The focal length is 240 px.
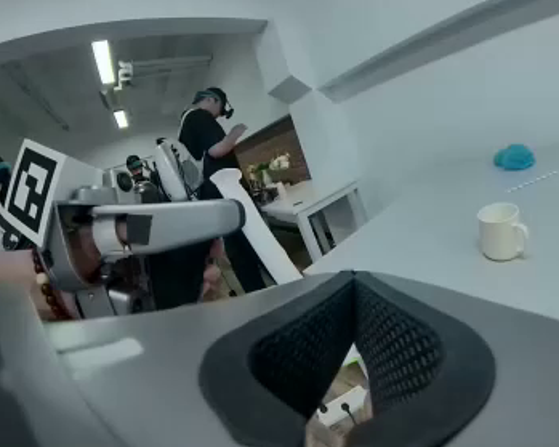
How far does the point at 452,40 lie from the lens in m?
0.787

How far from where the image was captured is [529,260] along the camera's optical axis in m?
0.296

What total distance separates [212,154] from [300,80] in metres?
0.836

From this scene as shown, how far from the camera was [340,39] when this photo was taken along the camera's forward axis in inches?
49.66

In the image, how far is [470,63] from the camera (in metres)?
0.777

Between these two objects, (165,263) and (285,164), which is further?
(285,164)

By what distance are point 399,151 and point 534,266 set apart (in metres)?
1.327

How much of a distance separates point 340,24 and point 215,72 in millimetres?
2757

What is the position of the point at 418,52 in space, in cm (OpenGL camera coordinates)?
(74.6, 95.5, -97.5)

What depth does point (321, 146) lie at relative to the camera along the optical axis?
6.029 ft

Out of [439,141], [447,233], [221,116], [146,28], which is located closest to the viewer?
[447,233]

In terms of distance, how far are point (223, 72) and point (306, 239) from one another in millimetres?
2950

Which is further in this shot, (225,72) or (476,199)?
(225,72)

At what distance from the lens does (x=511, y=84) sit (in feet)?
2.157

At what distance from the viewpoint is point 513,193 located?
1.603 ft

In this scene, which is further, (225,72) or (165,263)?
(225,72)

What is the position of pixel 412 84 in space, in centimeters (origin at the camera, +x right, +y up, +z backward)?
(75.8, 81.1, -111.5)

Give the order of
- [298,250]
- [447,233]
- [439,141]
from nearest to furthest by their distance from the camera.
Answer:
[447,233] < [439,141] < [298,250]

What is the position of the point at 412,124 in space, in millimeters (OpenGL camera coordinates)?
(802, 594, -1243)

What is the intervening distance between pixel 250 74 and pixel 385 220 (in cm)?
256.8

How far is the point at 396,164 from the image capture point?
1496 mm

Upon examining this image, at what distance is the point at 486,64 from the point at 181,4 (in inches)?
77.02

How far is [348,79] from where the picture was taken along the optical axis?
1.495 m
